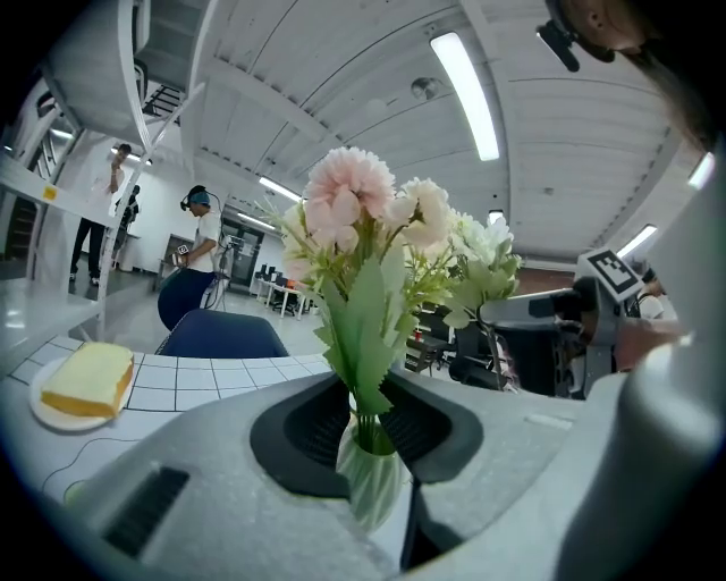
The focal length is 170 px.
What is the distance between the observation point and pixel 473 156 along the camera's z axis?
1546 mm

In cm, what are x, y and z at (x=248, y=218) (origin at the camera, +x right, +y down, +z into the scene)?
(-318.8, -188.7, 411.1)

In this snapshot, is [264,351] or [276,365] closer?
[276,365]

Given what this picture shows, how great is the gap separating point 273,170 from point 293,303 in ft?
10.839

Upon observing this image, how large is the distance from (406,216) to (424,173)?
2693 millimetres

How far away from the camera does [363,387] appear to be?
85mm

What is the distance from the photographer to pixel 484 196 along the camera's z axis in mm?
2143

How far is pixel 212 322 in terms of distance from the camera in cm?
39.7

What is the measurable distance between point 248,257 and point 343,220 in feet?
17.931

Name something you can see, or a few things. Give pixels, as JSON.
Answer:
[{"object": "vase", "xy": [369, 482]}, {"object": "pink blossoms", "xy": [359, 210]}]

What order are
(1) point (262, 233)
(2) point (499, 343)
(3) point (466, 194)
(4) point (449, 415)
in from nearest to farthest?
(4) point (449, 415) → (2) point (499, 343) → (3) point (466, 194) → (1) point (262, 233)

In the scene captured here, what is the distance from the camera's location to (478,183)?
1941 millimetres

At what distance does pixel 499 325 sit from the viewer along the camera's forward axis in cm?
14.9

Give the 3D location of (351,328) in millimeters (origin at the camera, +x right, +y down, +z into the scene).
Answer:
(-6, 22, 84)

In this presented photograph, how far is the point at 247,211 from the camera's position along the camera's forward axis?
4.077 metres

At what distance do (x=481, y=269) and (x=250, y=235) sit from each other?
5572 mm

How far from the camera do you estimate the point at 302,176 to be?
2.723 metres

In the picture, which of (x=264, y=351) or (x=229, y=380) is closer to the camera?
(x=229, y=380)
